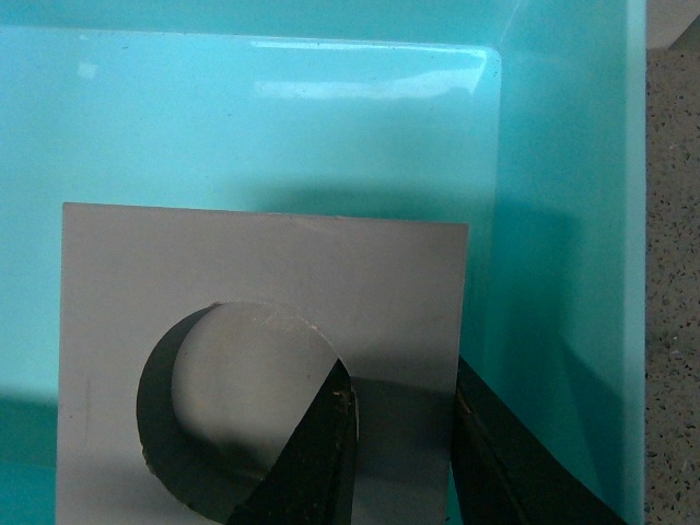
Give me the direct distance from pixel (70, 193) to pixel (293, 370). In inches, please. ~7.3 in
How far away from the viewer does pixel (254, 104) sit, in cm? Estimated at 21.7 cm.
